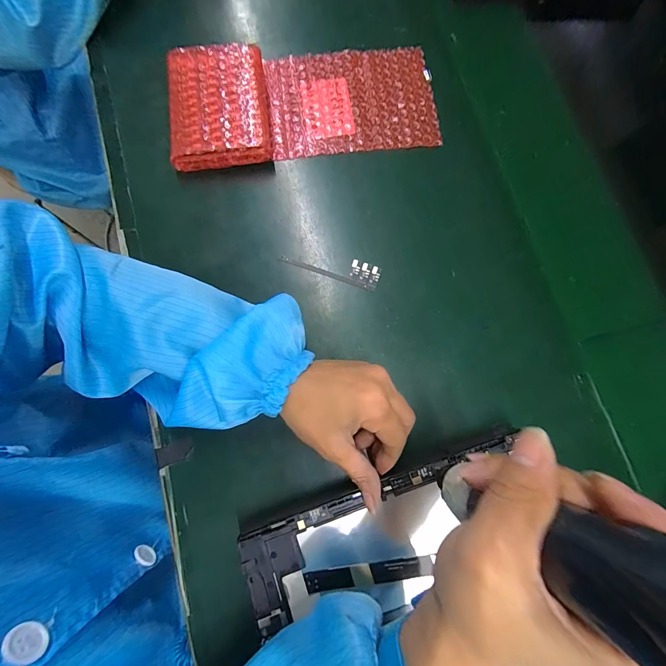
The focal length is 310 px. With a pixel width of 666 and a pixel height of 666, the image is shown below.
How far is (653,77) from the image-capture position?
0.429 meters

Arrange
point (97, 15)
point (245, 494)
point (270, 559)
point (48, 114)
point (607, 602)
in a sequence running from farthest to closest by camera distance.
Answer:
point (48, 114), point (97, 15), point (245, 494), point (270, 559), point (607, 602)

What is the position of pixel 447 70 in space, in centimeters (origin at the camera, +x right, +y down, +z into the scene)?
(12.9, -29.6, 34.9)

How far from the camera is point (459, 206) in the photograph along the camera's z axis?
320 millimetres

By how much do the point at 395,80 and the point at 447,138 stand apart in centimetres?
8.9

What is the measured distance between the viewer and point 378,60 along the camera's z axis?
346 millimetres

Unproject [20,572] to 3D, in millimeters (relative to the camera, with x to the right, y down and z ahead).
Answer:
(-190, 145, 188)

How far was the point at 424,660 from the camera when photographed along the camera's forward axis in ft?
0.477

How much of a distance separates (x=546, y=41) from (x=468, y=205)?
31.2 cm

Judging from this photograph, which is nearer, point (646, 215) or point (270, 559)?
point (270, 559)

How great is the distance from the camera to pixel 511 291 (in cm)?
30.6

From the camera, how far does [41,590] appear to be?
0.192 m

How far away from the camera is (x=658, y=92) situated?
17.35 inches

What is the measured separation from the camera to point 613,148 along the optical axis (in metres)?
0.498

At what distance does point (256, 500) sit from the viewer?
0.879 ft

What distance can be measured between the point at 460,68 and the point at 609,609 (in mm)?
467

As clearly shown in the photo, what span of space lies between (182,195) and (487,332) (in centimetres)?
33.3

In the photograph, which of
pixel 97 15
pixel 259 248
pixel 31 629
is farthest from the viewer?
pixel 97 15

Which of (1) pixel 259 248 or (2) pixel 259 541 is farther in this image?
(1) pixel 259 248

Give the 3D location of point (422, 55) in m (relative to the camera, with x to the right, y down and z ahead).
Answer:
(0.101, -0.312, 0.349)

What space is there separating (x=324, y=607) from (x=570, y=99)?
2.260 feet

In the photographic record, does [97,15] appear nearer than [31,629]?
No

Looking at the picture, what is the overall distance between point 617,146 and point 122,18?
2.356 feet
